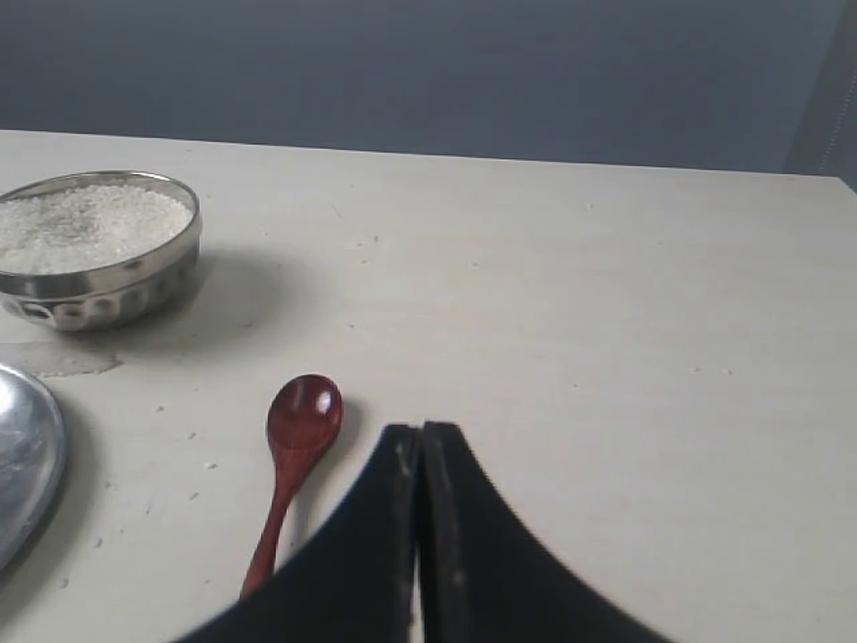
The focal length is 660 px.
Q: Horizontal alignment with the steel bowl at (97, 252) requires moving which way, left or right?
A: left
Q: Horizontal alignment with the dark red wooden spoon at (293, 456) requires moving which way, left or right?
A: left
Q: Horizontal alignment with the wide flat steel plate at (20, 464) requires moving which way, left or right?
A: left
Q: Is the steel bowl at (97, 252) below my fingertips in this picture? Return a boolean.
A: false
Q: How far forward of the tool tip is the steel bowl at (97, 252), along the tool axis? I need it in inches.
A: approximately 11.5 inches
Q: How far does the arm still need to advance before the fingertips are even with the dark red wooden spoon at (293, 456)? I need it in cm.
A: approximately 18.0 centimetres
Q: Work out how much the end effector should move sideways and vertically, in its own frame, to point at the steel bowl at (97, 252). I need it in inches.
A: 7.8 inches to the left and 1.8 inches down
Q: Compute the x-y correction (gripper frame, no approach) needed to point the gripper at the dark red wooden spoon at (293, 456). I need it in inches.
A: 2.5 inches to the left and 4.7 inches down
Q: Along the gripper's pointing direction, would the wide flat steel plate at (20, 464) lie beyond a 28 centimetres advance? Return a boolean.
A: false
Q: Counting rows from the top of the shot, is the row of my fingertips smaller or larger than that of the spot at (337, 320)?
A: larger
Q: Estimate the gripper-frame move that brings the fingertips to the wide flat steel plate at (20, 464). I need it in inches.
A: 7.7 inches to the left, 4.7 inches down and 7.0 inches forward
